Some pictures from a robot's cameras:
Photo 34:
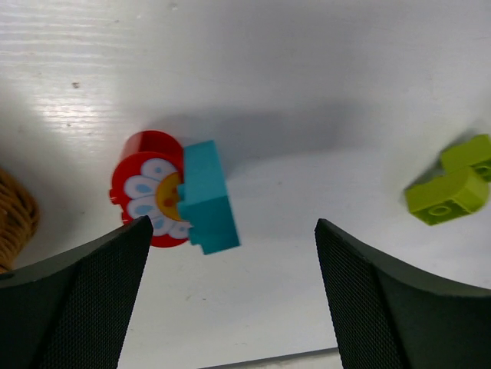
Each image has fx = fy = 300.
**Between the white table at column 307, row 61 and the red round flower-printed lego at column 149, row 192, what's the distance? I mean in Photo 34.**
11.4 centimetres.

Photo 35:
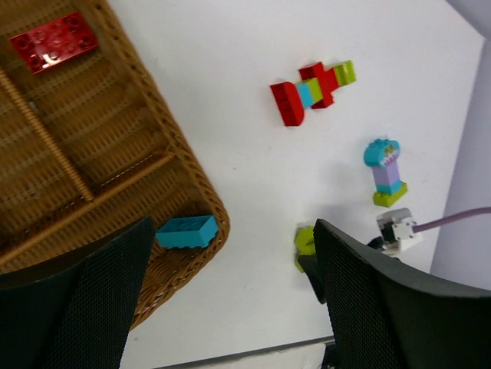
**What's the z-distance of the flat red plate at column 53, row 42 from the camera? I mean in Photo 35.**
26.5 centimetres.

